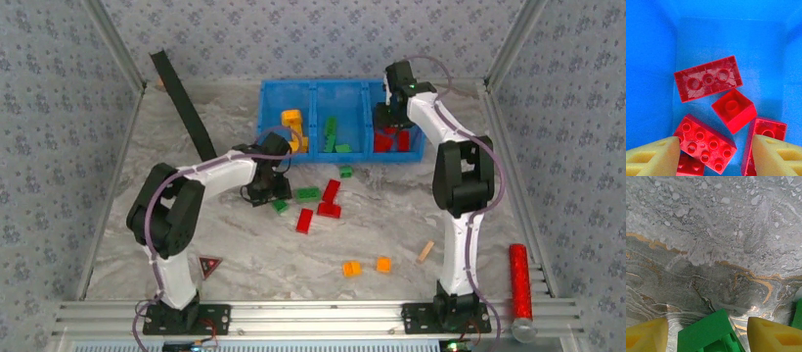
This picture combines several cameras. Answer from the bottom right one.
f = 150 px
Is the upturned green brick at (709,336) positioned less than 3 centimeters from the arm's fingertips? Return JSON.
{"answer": true}
